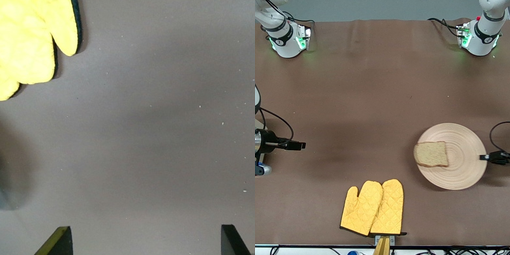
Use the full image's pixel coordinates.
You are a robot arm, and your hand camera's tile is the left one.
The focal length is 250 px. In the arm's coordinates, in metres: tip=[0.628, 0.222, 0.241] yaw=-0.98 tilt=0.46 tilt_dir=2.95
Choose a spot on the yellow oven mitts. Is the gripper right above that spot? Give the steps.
Yellow oven mitts: pixel (16, 29)
Going straight down, the gripper lands at: (207, 112)
Gap right in the image ≈ -0.302 m
Gap up in the image ≈ 0.115 m
Image right, in the arm's axes = (cos(yaw), sin(yaw)) = (cos(-0.98), sin(-0.98)) = (0.557, -0.830)
Image up, in the arm's axes = (-sin(yaw), cos(yaw)) = (0.830, 0.557)
Move = gap right × image right + gap up × image up = -0.302 × (0.557, -0.830) + 0.115 × (0.830, 0.557) = (-0.073, 0.315) m
Target = tip + move = (0.628, 0.222) + (-0.073, 0.315) = (0.555, 0.537) m
Distance to move = √((-0.073)² + 0.315²) = 0.323 m
Lined up (within 0.02 m)? 0.323 ≥ 0.02, so no
